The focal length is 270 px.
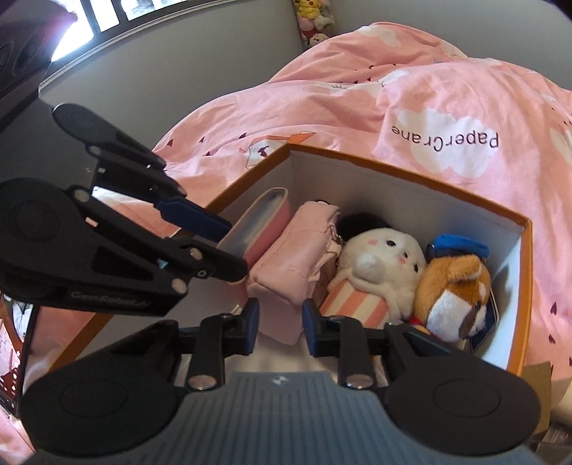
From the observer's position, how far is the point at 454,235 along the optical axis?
0.548 ft

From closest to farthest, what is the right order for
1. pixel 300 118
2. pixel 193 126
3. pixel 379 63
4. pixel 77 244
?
pixel 77 244 < pixel 300 118 < pixel 193 126 < pixel 379 63

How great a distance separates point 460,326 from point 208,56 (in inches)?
63.91

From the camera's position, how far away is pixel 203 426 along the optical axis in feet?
0.129

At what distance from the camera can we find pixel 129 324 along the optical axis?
15.4 cm

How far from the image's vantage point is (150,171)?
0.142 m

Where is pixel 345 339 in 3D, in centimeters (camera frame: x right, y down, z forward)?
(2.1, 3.2, 8.2)

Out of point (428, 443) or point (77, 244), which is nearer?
point (428, 443)

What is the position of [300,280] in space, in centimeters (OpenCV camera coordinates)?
(1.1, 2.5, 17.2)

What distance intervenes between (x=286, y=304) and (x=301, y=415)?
128mm

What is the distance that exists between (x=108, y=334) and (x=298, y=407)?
154 mm

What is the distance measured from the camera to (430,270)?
166mm

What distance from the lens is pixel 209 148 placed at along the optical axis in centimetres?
42.5

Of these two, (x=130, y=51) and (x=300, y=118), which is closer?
(x=300, y=118)

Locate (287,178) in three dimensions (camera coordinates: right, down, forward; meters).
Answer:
(0.004, -0.059, 0.245)

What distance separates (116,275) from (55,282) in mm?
27

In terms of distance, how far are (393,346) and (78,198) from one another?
0.130 m

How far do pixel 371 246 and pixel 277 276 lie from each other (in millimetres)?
77

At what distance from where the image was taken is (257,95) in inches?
17.81

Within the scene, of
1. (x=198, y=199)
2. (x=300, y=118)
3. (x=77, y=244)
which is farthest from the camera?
(x=300, y=118)

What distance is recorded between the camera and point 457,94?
0.312 m

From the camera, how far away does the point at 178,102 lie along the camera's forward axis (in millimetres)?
1218

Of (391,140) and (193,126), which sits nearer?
(391,140)
